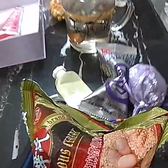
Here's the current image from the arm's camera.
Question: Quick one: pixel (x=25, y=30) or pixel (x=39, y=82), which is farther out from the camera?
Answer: pixel (x=25, y=30)

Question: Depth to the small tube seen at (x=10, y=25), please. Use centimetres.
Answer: 37.4 centimetres

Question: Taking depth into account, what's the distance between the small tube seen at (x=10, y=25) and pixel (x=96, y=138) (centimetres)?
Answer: 36.4 centimetres

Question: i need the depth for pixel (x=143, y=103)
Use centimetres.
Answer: 22.1 centimetres

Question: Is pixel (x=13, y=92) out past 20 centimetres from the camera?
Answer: yes

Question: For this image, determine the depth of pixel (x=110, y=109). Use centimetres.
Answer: 23.4 centimetres

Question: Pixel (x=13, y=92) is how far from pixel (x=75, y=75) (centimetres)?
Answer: 10.3 centimetres

